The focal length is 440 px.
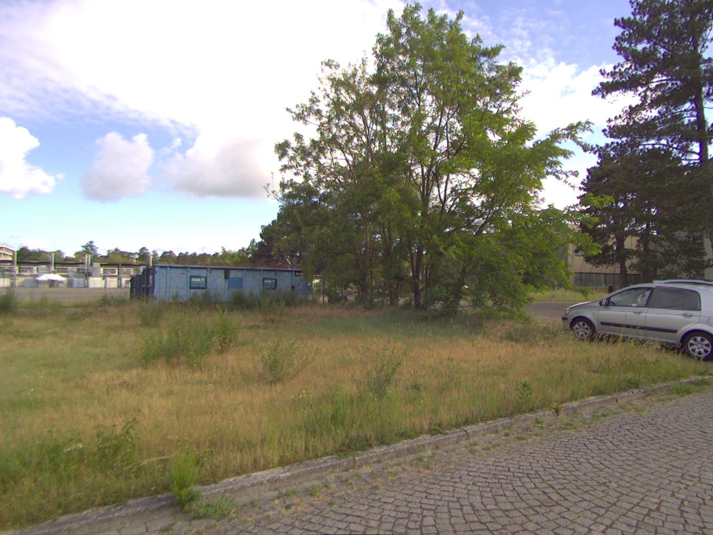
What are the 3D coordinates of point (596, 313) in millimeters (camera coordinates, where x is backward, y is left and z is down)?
(-10631, -5839, 1066)

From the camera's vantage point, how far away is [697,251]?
47.7 m

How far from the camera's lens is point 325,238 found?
16.3 m

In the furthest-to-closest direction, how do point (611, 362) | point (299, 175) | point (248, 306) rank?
point (299, 175)
point (248, 306)
point (611, 362)

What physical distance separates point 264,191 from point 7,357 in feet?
42.1

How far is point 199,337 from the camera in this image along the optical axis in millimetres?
7451

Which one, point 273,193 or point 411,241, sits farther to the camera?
point 273,193

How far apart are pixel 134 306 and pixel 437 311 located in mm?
8286

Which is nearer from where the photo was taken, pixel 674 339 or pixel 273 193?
pixel 674 339

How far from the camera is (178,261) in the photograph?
1912 centimetres

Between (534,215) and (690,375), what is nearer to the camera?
(690,375)

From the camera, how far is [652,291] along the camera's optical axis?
9.76 metres

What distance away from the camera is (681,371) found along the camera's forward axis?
289 inches

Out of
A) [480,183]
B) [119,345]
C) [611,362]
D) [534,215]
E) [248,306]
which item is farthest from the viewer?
[248,306]

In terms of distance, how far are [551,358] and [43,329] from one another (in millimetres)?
12067

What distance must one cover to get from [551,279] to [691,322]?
128 inches

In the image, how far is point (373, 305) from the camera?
14.9 metres

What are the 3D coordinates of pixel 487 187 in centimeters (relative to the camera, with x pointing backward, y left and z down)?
(-1165, -348, -205)

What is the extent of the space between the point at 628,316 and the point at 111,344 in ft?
37.7

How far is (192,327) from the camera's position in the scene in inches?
312

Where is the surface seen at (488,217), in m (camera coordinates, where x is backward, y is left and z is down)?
(-12.34, -3.73, -1.34)

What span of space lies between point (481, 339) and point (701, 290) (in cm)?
454

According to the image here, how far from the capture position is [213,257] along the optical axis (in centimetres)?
1823
